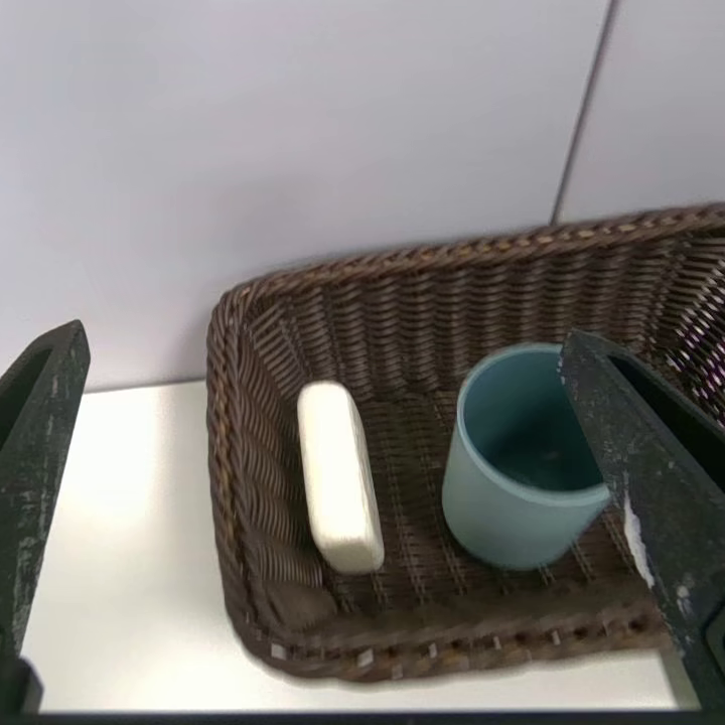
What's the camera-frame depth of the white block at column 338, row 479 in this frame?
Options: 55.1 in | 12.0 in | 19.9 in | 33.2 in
12.0 in
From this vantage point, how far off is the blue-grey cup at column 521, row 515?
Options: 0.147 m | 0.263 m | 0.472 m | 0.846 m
0.263 m
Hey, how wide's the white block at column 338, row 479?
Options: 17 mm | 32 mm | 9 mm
32 mm
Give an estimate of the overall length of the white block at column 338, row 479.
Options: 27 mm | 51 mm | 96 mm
96 mm
